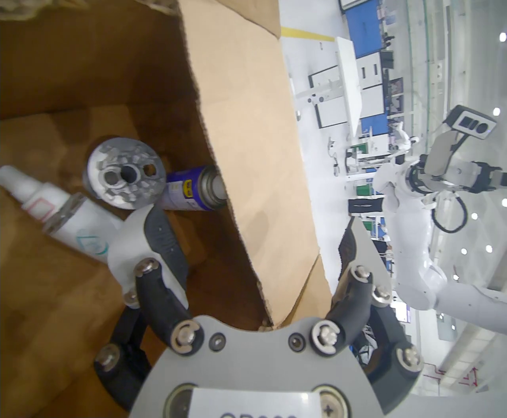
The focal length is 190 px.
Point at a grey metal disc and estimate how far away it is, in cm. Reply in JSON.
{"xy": [125, 178], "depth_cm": 16.8}
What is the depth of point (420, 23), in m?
4.08
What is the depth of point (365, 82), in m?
2.25
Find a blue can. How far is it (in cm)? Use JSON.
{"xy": [194, 193], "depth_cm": 17.7}
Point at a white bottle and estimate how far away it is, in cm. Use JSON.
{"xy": [68, 220], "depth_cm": 13.6}
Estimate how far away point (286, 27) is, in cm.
199.8
